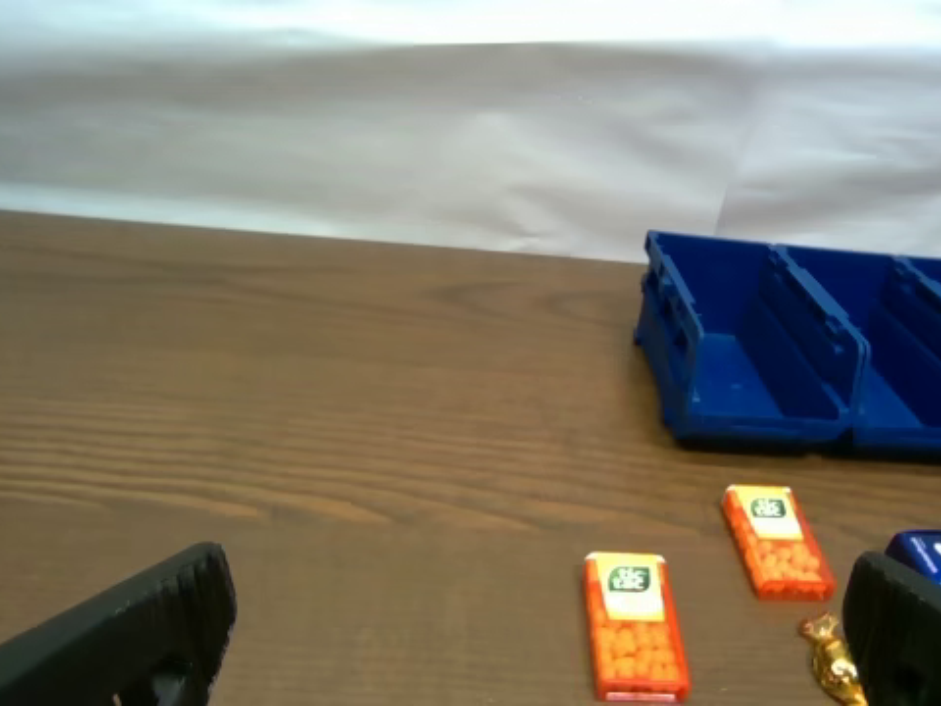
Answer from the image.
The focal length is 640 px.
axial distance tip to the orange box at (638, 646) = 112 mm.
the blue candy pack at (938, 552) horizontal side vs hand = Right.
camera depth of the blue candy pack at (938, 552) = 307 mm.
